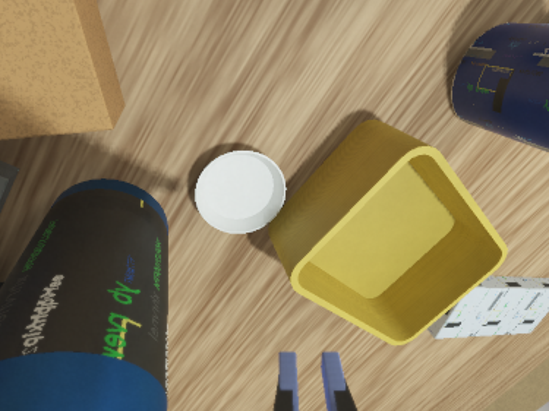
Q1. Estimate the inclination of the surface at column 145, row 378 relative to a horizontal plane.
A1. 90°.

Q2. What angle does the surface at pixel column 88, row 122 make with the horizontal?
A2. 1°.

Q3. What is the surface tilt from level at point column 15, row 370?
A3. 90°.

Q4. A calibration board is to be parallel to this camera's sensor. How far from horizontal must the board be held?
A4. 31°.

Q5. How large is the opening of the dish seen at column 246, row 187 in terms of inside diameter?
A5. 58 mm.

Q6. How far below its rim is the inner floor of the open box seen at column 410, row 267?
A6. 55 mm.

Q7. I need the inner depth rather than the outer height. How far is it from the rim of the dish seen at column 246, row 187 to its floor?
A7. 10 mm.

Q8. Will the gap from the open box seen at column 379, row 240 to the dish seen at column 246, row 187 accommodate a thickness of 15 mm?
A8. No.

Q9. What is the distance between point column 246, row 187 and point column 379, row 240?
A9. 131 mm.

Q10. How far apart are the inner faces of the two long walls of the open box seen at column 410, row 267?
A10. 112 mm.

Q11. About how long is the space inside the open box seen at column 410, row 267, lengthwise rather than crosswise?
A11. 145 mm.

